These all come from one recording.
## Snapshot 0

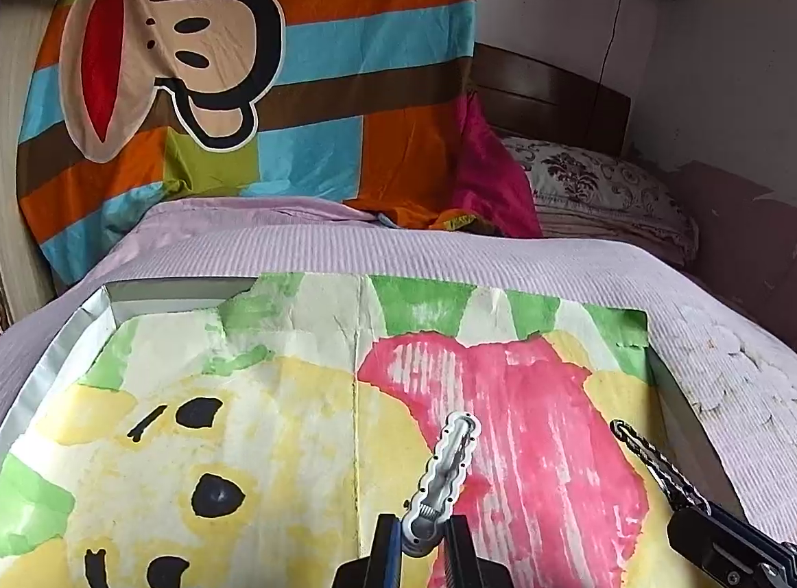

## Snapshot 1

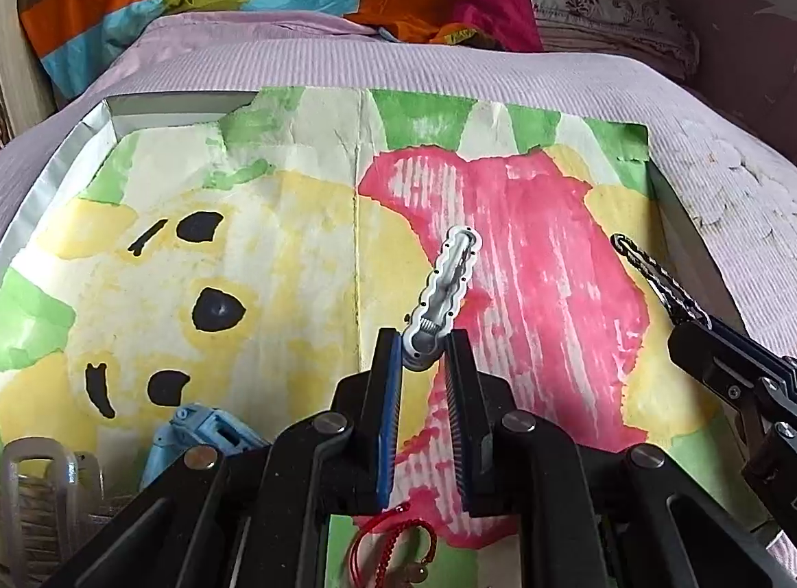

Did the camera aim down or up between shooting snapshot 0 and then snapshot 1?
Down
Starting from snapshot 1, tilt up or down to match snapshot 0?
Up
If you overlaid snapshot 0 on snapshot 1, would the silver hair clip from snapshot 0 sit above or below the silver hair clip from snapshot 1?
Below
